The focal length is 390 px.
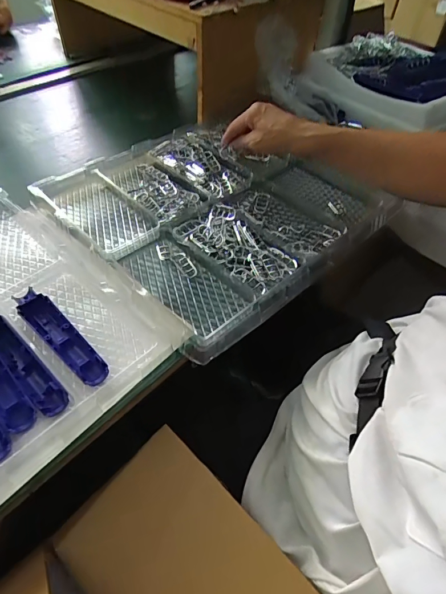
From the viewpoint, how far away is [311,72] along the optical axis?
876 mm

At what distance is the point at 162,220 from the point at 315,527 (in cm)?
45.5

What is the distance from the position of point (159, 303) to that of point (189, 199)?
8.22 inches

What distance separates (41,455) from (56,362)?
0.10 metres

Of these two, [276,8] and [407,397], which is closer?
[407,397]

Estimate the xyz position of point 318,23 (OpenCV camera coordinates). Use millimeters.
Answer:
(208, -597, 851)

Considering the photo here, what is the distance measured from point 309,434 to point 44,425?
28.7 centimetres

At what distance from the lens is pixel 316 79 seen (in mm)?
869

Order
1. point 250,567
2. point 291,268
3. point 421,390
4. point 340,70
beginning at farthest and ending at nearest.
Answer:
1. point 340,70
2. point 291,268
3. point 250,567
4. point 421,390

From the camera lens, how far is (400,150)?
0.55m

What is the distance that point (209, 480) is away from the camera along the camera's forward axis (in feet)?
1.55

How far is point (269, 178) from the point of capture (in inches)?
27.79

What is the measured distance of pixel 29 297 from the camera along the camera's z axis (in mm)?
494

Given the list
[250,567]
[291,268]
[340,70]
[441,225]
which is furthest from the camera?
[441,225]

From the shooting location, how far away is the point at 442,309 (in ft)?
1.25

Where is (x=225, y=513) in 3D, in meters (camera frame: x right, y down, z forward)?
(0.003, 0.255, 0.460)

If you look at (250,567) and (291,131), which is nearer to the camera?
(250,567)

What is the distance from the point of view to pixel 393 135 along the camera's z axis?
1.798 feet

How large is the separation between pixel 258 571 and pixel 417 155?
0.56 metres

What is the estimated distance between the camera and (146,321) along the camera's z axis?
1.607ft

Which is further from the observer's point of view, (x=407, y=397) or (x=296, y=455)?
(x=296, y=455)

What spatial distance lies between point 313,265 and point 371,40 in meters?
0.73

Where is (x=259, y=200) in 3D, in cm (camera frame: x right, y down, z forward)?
(6.1, -16.1, 65.3)
